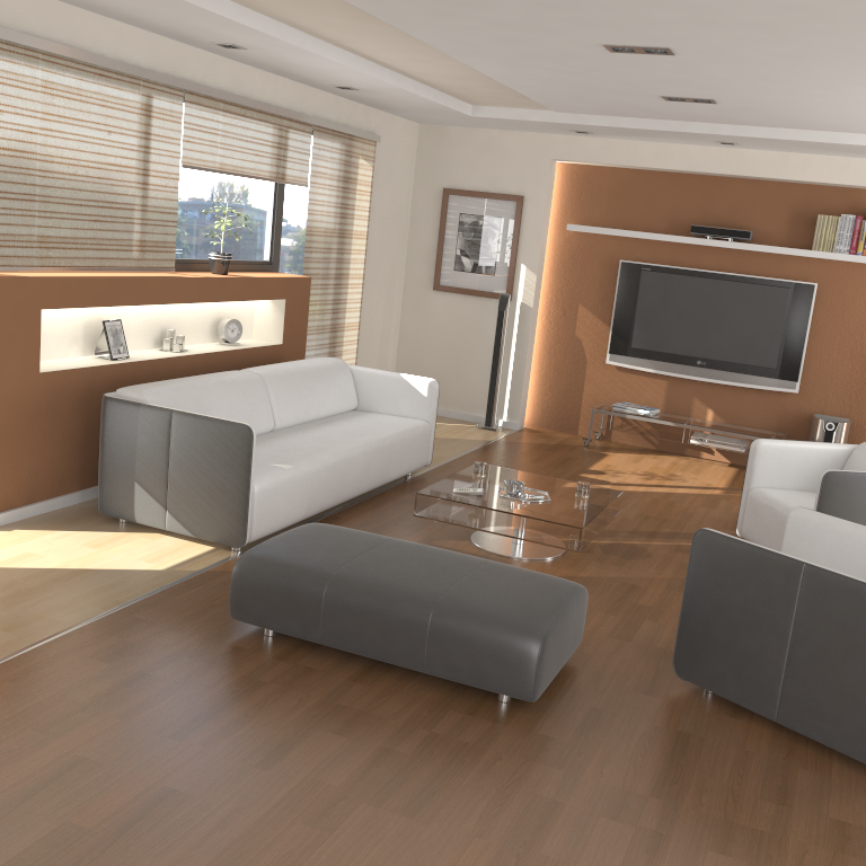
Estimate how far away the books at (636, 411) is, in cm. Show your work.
Edges: (613, 408), (659, 413)
Physical span ~ 39.0 cm
Span in pixels = sqrt((659 - 613)**2 + (413 - 408)**2) = 46 px
Focal length ~ 1000 px
Depth = focal length * physical span / span in pixels = 1000 * 39.0 / 46 = 847.8 cm
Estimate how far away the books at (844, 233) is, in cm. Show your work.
Edges: (849, 214), (841, 253)
Physical span ~ 30.9 cm
Span in pixels = sqrt((849 - 841)**2 + (253 - 214)**2) = 40 px
Depth = focal length * physical span / span in pixels = 1000 * 30.9 / 40 = 772.5 cm
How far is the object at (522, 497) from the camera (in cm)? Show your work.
Edges: (499, 495), (550, 497)
Physical span ~ 27.2 cm
Span in pixels = sqrt((550 - 499)**2 + (497 - 495)**2) = 51 px
Depth = focal length * physical span / span in pixels = 1000 * 27.2 / 51 = 533.3 cm
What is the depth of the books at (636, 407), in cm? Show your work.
Edges: (612, 404), (659, 412)
Physical span ~ 40.0 cm
Span in pixels = sqrt((659 - 612)**2 + (412 - 404)**2) = 48 px
Depth = focal length * physical span / span in pixels = 1000 * 40.0 / 48 = 833.3 cm
